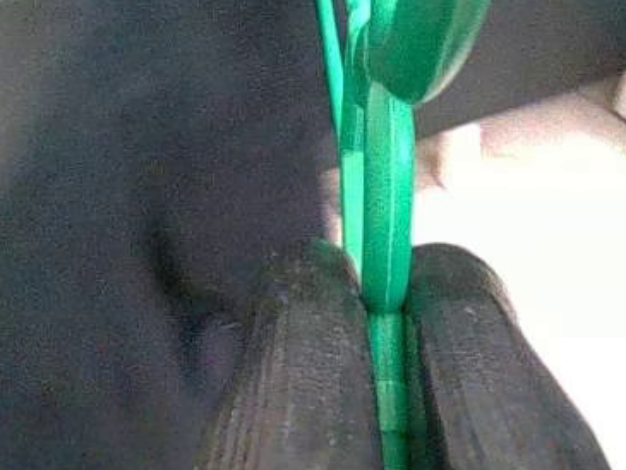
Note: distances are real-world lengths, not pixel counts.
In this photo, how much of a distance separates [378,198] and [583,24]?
862 millimetres

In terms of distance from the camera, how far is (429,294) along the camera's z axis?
0.255ft

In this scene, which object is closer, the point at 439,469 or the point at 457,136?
the point at 439,469

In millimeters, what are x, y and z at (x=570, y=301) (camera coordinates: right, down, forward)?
(350, 90, 945)

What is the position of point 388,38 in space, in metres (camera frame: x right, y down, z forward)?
(0.008, -0.019, 0.068)

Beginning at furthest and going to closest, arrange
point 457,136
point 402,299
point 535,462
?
point 457,136 → point 402,299 → point 535,462

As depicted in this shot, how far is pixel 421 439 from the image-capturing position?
71 millimetres

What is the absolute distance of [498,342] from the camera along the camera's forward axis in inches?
2.69

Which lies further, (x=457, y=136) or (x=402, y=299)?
(x=457, y=136)

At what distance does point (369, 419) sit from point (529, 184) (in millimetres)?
1077

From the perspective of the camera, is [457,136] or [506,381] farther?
[457,136]

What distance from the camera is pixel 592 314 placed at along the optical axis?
930mm

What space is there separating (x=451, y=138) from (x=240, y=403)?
0.964 metres

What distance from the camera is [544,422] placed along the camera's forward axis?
6.1 cm

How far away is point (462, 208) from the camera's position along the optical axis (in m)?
1.060

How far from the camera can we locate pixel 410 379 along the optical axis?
0.076 metres

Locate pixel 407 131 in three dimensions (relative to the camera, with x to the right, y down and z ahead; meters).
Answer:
(0.010, -0.011, 0.076)

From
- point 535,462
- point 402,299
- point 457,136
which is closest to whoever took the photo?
point 535,462

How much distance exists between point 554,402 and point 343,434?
0.064 ft

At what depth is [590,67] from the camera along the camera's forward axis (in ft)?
2.958

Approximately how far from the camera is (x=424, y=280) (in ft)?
0.265
